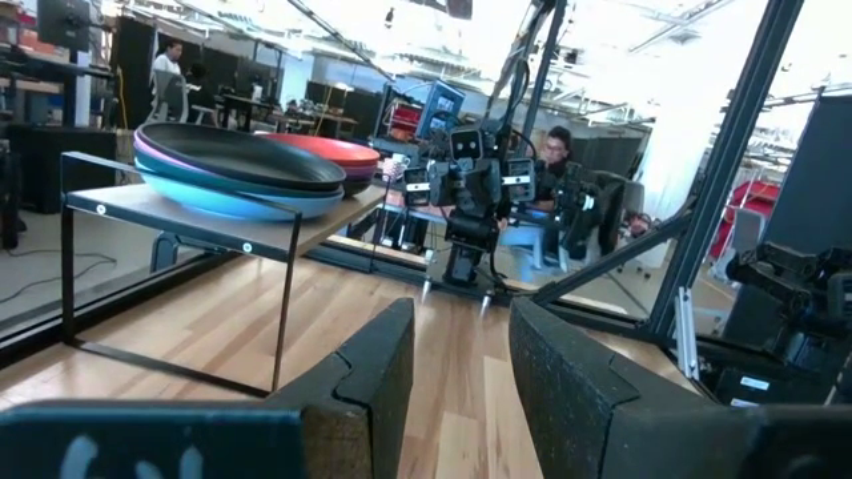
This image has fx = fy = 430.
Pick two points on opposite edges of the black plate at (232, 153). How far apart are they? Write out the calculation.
Real size: about 18.4 cm
Edge pixels: (140, 137), (345, 176)
Size in the image = sqrt((345 - 140)^2 + (176 - 137)^2) = 209 px
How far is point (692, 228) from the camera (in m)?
0.71
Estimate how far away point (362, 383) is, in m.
0.06
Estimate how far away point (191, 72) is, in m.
4.38
